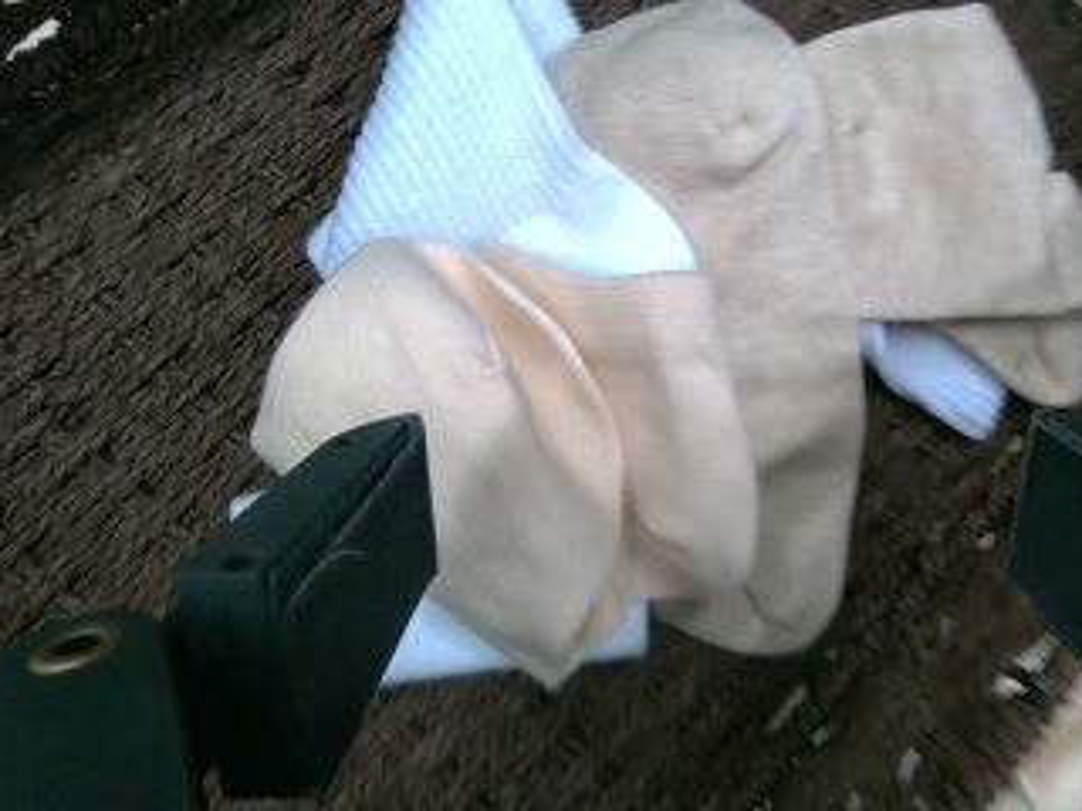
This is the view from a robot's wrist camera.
Query: Ignore everything else; how wide is the white ribbed sock @ (928,370)?
[A] 3.3 centimetres [B] 1.8 centimetres
Result: [B] 1.8 centimetres
Query: The basket @ (143,157) is how far from the white ribbed sock @ (928,370)?
[A] 9.9 centimetres [B] 20.6 centimetres [C] 43.1 centimetres
Result: [B] 20.6 centimetres
Query: Estimate how far from the lens the beige sock @ (684,82) is.
[A] 28.0 centimetres [B] 17.3 centimetres
Result: [B] 17.3 centimetres
Query: I'd like to know which is nearer the camera: the tan sock @ (397,346) or the basket.
[A] the basket [B] the tan sock
Result: [B] the tan sock
